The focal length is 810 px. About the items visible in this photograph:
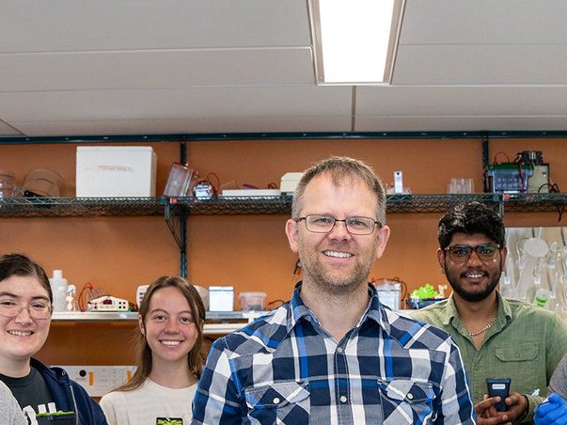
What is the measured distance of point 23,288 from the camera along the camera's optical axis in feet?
6.97

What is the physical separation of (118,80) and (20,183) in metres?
1.49

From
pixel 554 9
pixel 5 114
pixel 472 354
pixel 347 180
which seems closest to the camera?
pixel 347 180

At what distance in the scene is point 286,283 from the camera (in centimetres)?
522

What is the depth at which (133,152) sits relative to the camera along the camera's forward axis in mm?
4993

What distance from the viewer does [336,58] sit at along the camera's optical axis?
3967 millimetres

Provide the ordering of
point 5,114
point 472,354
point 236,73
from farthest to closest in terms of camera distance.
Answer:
point 5,114 → point 236,73 → point 472,354

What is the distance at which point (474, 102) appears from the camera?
4.63m

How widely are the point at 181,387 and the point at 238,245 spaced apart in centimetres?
283

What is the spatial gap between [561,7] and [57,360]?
3719mm

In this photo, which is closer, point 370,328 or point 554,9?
point 370,328

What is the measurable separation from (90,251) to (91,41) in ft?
6.28

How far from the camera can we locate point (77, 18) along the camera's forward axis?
3545 mm

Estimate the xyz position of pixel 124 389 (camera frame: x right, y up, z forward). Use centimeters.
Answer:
(-48, -55, 247)

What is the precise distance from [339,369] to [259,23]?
2377mm

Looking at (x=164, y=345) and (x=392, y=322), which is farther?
(x=164, y=345)

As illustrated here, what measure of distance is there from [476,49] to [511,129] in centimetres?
152

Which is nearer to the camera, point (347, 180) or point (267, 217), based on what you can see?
point (347, 180)

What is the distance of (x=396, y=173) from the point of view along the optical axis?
5.00 metres

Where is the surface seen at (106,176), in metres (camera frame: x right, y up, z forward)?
(-1.06, 0.21, 4.98)

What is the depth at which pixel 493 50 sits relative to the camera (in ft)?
12.5

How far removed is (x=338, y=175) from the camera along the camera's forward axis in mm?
1492

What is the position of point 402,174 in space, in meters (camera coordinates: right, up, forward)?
(0.78, 0.24, 5.20)
